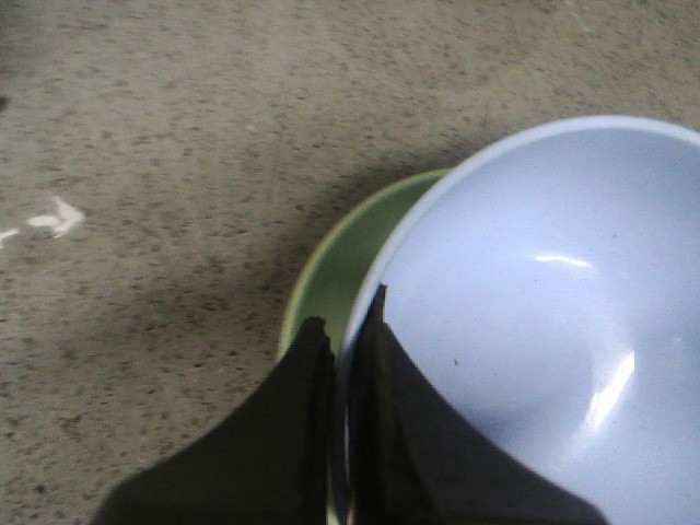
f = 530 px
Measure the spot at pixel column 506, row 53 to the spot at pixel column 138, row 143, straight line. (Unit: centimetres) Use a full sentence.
The direct distance between the spot at pixel column 506, row 53 and the spot at pixel column 138, row 143 works out to 17.8 centimetres.

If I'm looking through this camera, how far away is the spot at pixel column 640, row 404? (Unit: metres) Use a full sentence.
The spot at pixel column 640, row 404 is at a depth of 0.170 metres.

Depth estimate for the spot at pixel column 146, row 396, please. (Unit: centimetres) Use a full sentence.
From the viewpoint of this photo, the spot at pixel column 146, row 396 is 20.4 centimetres away.

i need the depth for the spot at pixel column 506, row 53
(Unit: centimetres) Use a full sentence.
The spot at pixel column 506, row 53 is at a depth of 26.5 centimetres.

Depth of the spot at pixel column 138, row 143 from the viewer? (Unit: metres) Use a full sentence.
The spot at pixel column 138, row 143 lies at roughly 0.225 metres from the camera.

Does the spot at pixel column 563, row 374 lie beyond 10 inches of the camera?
No

